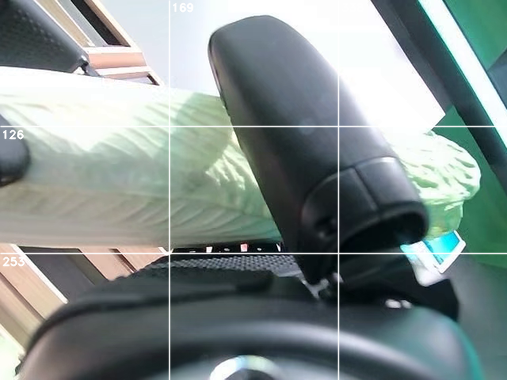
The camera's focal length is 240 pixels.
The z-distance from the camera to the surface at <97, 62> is 588 mm.
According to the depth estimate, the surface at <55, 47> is 153 mm from the camera.
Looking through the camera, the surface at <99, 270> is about 409 mm away.
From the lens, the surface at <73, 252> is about 410 mm away.
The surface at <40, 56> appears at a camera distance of 151 mm.
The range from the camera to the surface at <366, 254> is 58 mm.
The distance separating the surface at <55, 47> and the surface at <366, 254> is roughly 209 mm.
